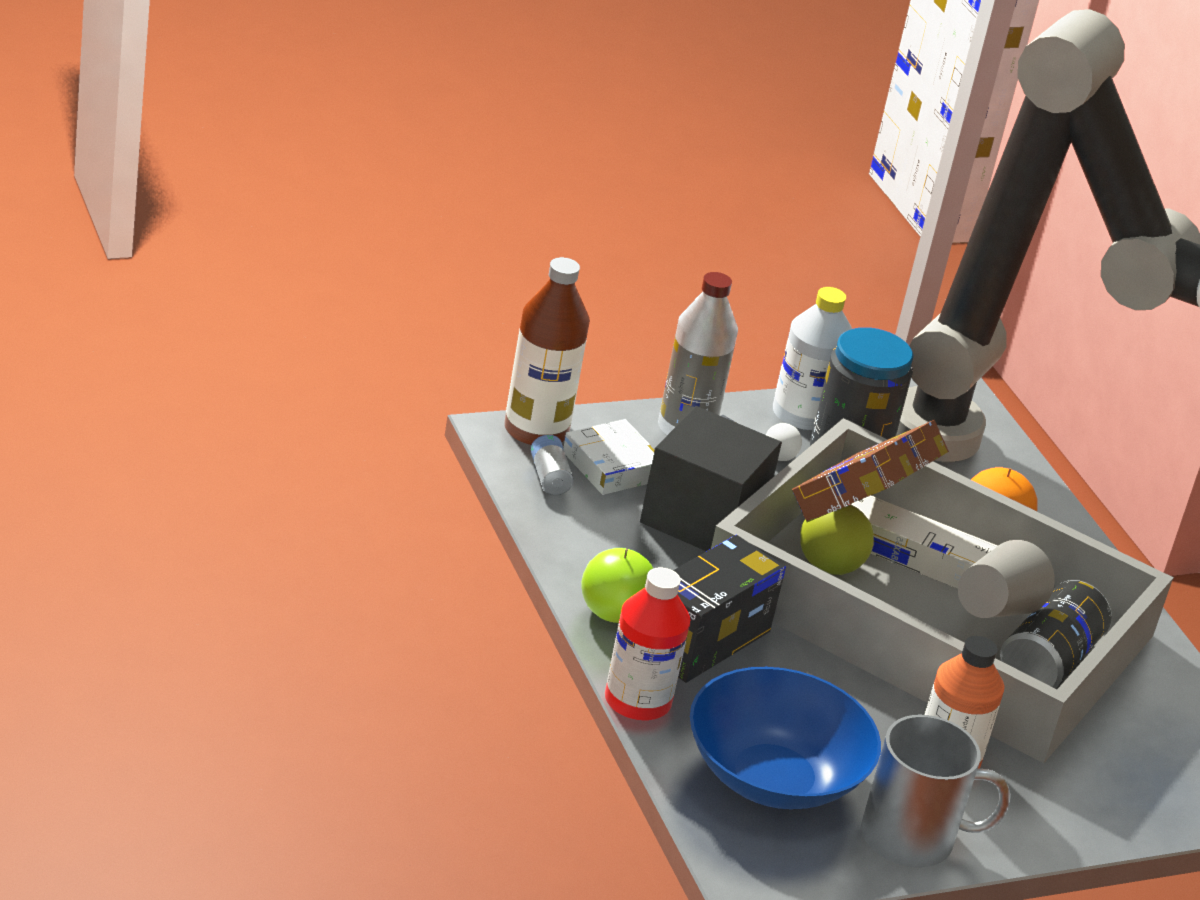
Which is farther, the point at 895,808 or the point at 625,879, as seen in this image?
the point at 625,879

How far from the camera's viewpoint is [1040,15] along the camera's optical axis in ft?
14.04

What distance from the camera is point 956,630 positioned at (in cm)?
275.1

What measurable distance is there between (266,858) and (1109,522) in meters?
1.50

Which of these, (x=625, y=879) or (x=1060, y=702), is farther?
(x=625, y=879)

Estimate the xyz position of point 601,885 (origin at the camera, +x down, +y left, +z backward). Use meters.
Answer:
(0.529, -0.002, -3.384)

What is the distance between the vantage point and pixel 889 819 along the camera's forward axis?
2.44m

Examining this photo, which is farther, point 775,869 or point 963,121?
point 963,121

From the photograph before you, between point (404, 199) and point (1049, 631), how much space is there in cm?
220.9

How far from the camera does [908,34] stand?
479.6 cm

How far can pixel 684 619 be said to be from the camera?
252.8 cm

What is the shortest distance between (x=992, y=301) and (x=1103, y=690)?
1.449ft

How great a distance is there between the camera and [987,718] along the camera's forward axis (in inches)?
99.73

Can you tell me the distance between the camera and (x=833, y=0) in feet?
18.22

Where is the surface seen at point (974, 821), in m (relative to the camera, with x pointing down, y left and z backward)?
(0.337, -0.340, -2.526)

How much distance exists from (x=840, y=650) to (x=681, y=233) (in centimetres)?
209.3

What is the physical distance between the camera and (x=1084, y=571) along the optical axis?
279.7 centimetres

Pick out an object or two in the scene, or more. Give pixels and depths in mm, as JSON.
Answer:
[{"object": "battery", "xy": [552, 465], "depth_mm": 2824}, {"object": "bottle", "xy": [648, 649], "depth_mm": 2521}]
